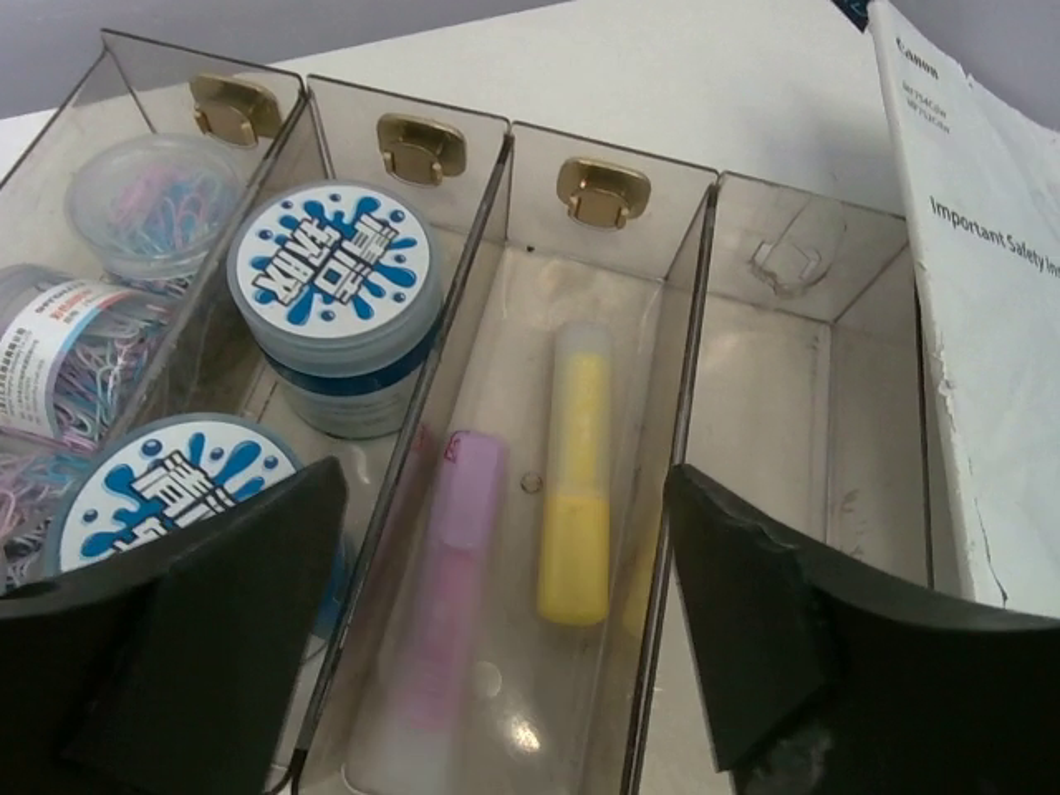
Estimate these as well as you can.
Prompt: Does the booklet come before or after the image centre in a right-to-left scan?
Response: before

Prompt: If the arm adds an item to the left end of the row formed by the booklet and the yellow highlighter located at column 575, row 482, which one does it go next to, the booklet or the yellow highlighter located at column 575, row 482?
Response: the yellow highlighter

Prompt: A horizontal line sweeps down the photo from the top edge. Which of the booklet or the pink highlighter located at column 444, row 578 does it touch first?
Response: the booklet

